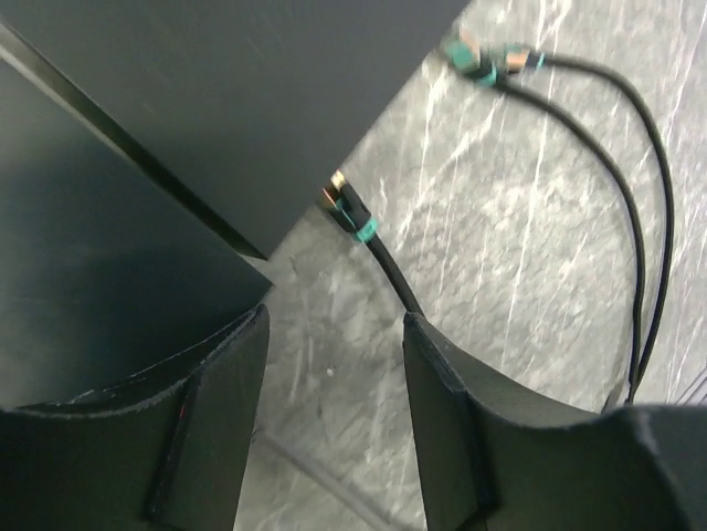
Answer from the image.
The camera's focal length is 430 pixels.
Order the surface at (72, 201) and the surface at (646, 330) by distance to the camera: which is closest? Looks like the surface at (72, 201).
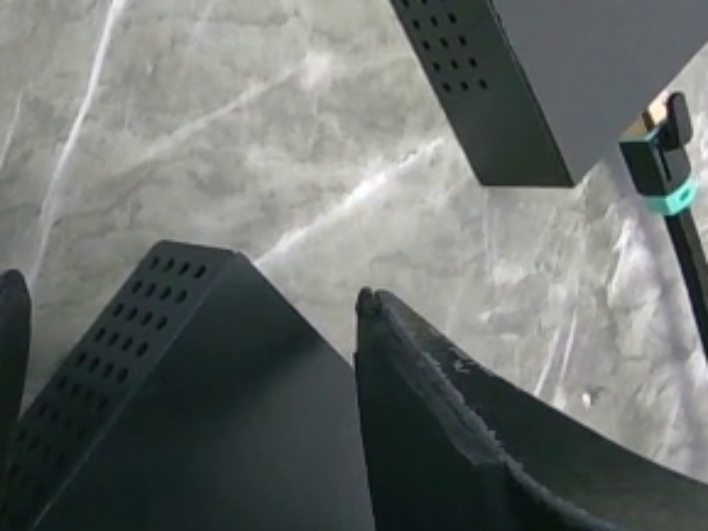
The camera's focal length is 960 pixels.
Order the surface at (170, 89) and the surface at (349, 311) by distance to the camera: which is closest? Looks like the surface at (170, 89).
